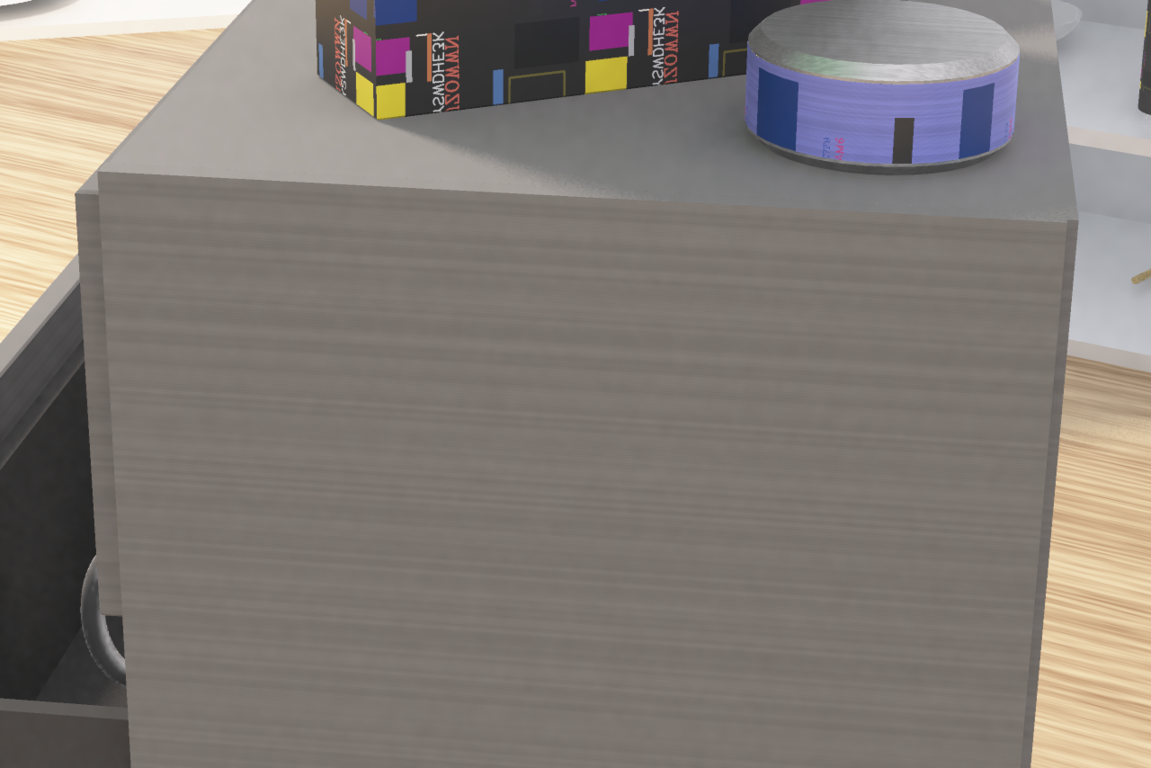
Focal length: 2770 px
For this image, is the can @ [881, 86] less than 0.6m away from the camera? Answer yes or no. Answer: No.
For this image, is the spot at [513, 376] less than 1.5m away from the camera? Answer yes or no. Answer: Yes.
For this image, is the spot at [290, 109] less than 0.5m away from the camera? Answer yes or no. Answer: No.
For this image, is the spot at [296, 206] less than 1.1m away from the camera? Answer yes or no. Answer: Yes.
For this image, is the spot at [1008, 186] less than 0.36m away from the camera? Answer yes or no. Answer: No.
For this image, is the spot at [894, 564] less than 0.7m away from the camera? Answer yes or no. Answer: No.
